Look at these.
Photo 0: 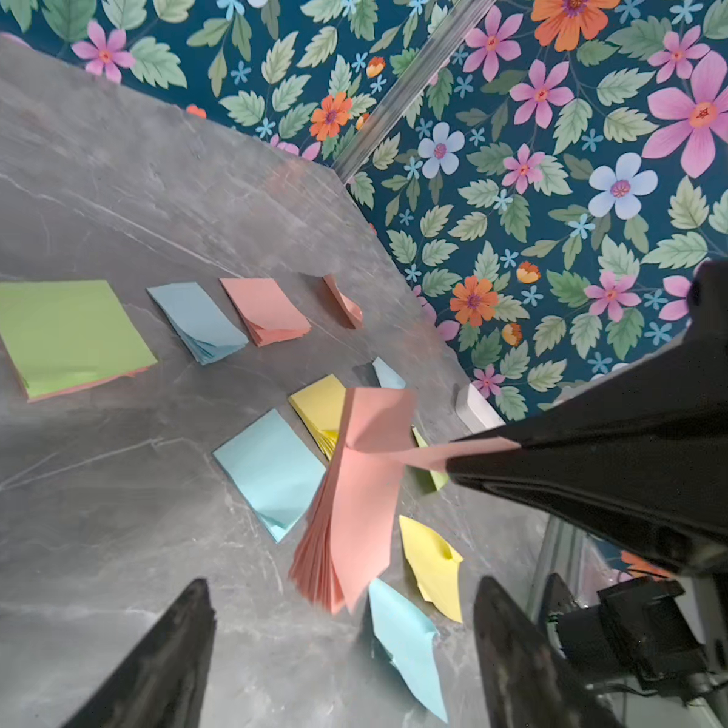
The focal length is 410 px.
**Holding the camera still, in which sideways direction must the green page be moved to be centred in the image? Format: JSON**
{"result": "right"}

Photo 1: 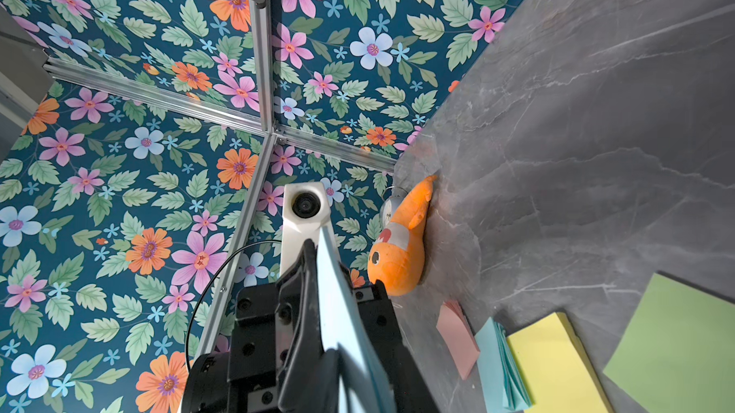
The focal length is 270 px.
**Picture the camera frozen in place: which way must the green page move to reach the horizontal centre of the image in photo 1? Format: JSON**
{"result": "left"}

